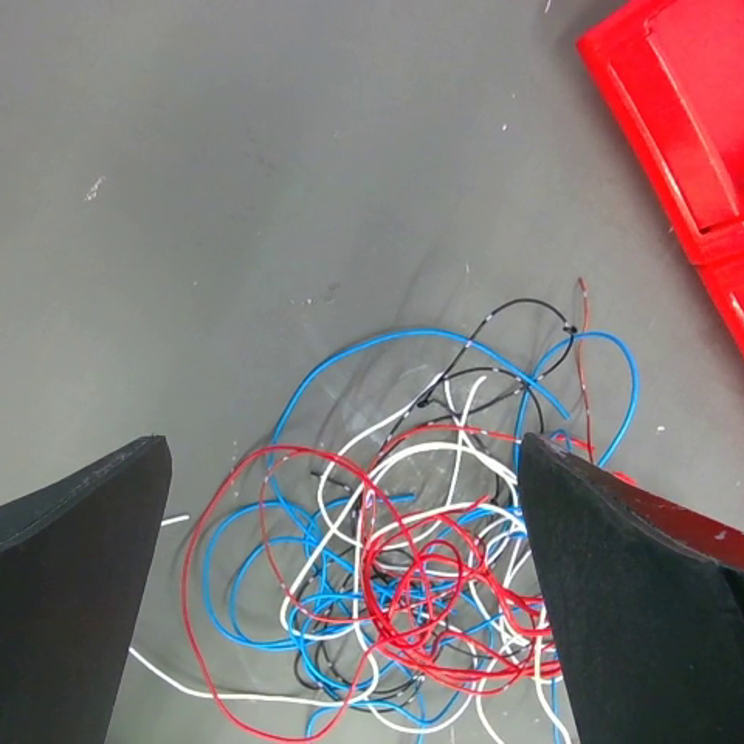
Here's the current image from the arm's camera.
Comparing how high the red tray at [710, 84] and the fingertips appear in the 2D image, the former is higher.
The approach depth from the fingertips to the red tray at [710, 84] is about 223 mm.
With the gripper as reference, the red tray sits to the right.
